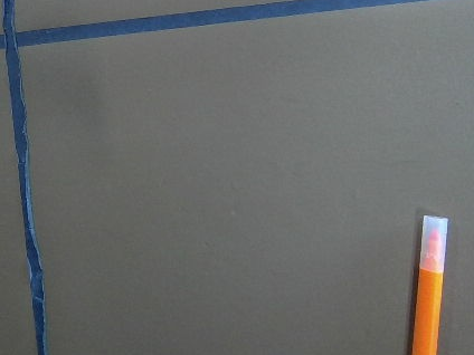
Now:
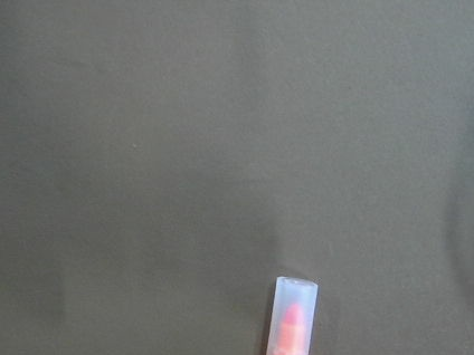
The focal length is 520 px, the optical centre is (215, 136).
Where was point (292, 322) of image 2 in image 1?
[435, 238]
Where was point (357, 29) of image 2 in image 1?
[459, 68]
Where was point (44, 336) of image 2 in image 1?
[291, 256]
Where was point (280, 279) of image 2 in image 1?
[425, 216]
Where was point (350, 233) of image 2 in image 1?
[462, 188]
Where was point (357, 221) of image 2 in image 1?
[465, 181]
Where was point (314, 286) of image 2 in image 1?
[446, 218]
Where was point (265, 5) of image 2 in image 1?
[404, 57]
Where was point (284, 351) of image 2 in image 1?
[432, 254]
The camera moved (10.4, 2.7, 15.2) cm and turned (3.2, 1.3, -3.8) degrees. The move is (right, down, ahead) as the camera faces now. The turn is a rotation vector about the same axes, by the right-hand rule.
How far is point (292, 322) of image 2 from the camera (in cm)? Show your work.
In image 1: (435, 238)
Lens distortion: small
Corrected for the turn = (435, 238) rotated by (-3.2, -1.3, 3.8) degrees = (416, 282)
Disparity in x = 416 - 292 = 124 px
Pixels from centre = 416 - 215 = 201 px
Depth = (focal length * move right - pixels from centre * move ahead) / disparity = (520 * 10.4 - 201 * 15.2) / 124 = (5408 - 3055.2) / 124 = 2352.8 / 124 = 19.0 cm
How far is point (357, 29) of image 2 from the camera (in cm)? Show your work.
In image 1: (459, 68)
Lens distortion: small
Corrected for the turn = (459, 68) rotated by (-3.2, -1.3, 3.8) degrees = (447, 114)
Disparity in x = 447 - 357 = 90 px
Pixels from centre = 447 - 215 = 232 px
Depth = (focal length * move right - pixels from centre * move ahead) / disparity = (520 * 10.4 - 232 * 15.2) / 90 = (5408 - 3526.4) / 90 = 1881.6 / 90 = 20.9 cm
